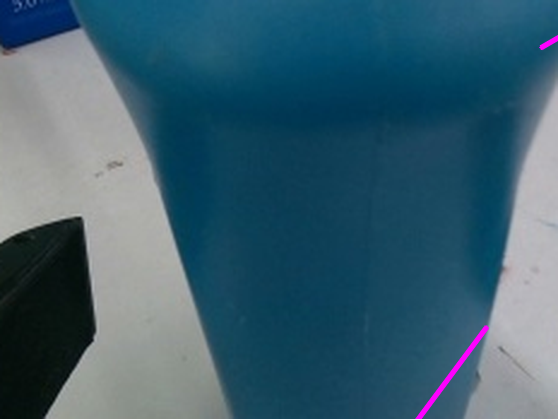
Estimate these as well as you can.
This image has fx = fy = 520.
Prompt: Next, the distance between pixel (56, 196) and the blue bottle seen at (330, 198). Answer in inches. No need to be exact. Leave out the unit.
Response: 10

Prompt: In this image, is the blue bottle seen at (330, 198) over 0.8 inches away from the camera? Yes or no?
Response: yes

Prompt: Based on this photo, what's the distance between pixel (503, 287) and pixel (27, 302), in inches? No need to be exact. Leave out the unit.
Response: 7

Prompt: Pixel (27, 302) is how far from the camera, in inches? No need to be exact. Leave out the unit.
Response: 3

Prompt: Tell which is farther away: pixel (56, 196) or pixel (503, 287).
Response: pixel (56, 196)

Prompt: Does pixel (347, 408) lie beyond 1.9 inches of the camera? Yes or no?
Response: yes

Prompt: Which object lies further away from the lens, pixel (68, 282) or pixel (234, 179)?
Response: pixel (68, 282)

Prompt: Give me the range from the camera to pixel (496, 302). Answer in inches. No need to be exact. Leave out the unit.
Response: 8

